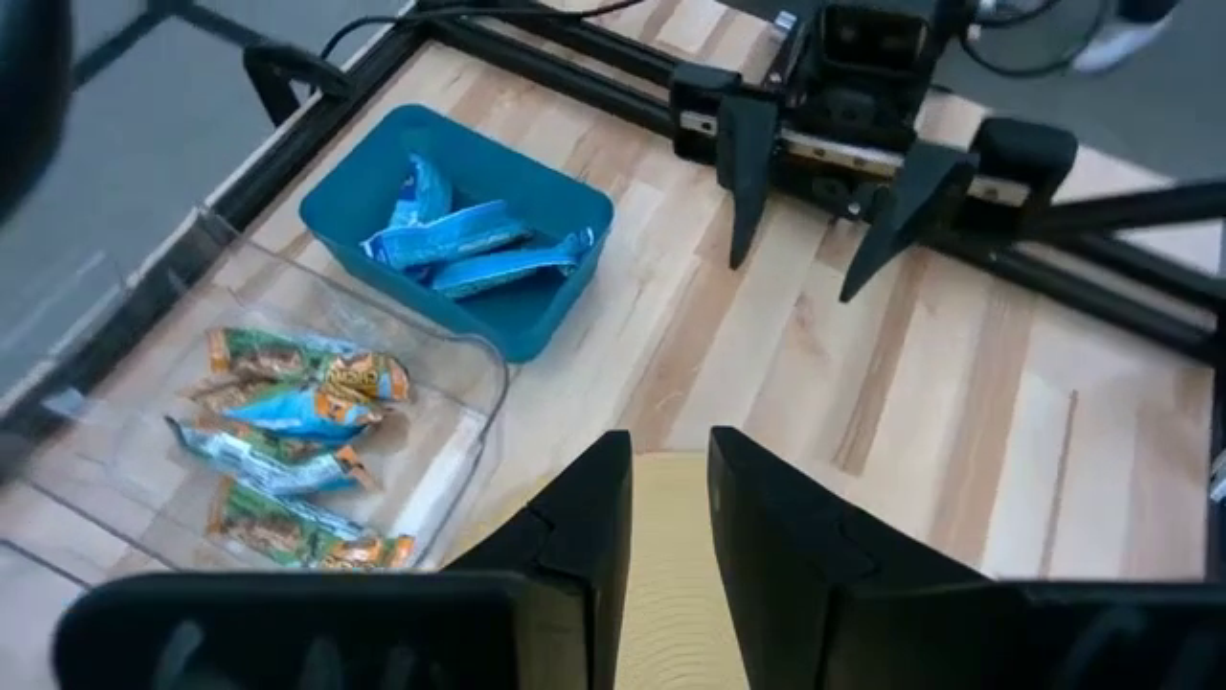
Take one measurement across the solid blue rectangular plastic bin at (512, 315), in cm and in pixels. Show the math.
Real size ~ 13.4 cm
Opposite edges: (413, 307), (495, 142)
Size in the image = sqrt((495 - 413)**2 + (307 - 142)**2) = 184 px
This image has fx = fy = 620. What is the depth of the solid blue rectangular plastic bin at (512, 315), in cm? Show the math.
Depth = focal length * real size / size in the image = 620 * 13.4 / 184 = 45.2 cm
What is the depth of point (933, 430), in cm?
44.2
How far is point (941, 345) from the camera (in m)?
0.473
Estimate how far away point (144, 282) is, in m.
0.436
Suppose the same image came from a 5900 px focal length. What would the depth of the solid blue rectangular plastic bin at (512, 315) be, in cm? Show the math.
Depth = focal length * real size / size in the image = 5900 * 13.4 / 184 = 429.7 cm
